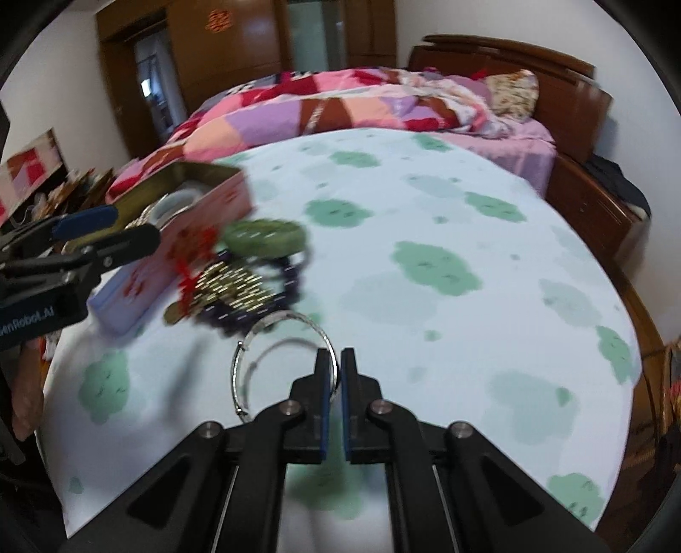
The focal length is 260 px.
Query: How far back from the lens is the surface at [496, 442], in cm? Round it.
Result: ~10cm.
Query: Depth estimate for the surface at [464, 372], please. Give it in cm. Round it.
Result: ~13cm.
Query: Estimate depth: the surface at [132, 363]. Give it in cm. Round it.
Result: ~15cm.
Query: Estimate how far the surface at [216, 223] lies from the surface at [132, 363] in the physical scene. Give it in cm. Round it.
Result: ~15cm.
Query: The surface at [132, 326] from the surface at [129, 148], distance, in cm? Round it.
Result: ~361cm.
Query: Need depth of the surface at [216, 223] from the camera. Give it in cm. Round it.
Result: ~23cm.
